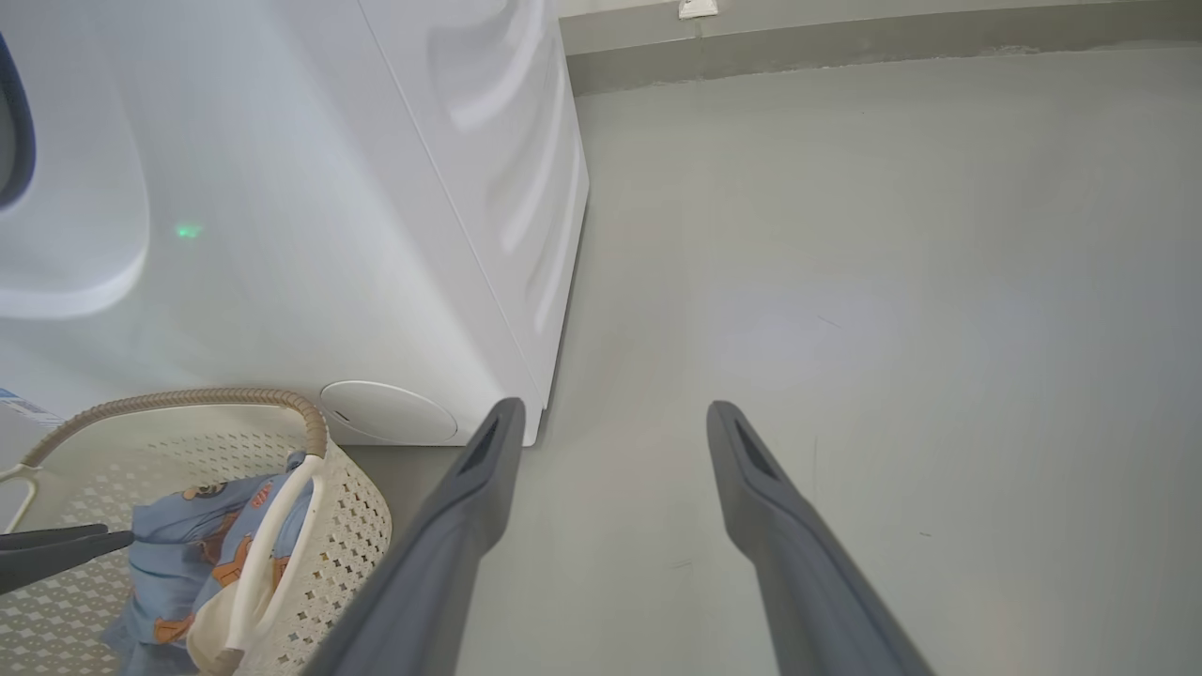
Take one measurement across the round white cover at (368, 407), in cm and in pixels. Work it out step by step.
Actual size ~ 10.4 cm
Edge pixels: (321, 392), (452, 436)
Size in pixels = sqrt((452 - 321)**2 + (436 - 392)**2) = 138 px
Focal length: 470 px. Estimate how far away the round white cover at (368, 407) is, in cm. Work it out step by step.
Distance = focal length * actual size / size in pixels = 470 * 10.4 / 138 = 35.4 cm
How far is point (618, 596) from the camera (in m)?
0.323
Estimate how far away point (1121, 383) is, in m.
0.355
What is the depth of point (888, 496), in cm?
33.4
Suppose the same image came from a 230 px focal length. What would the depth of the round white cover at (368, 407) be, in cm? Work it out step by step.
Distance = focal length * actual size / size in pixels = 230 * 10.4 / 138 = 17.3 cm
